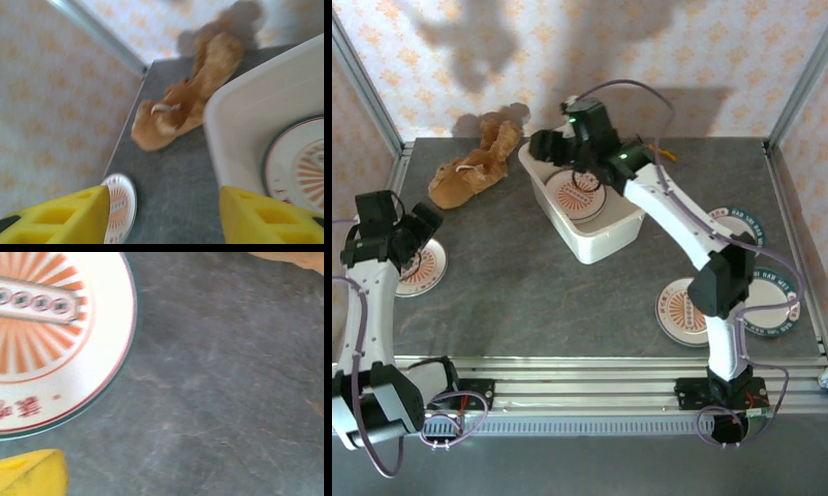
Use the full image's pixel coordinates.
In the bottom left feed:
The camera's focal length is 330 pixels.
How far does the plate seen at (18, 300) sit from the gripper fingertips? Roughly 7.8 inches.
